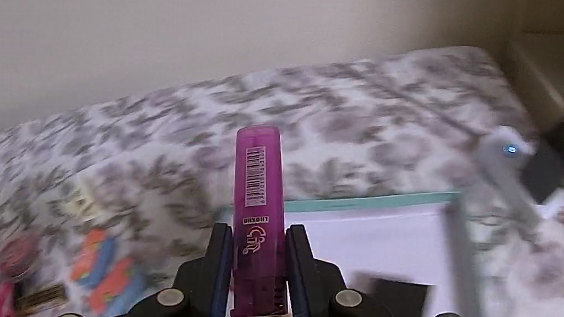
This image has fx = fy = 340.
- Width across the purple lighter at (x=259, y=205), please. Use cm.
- 1.8 centimeters
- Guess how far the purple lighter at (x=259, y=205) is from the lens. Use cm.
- 12.6 centimeters
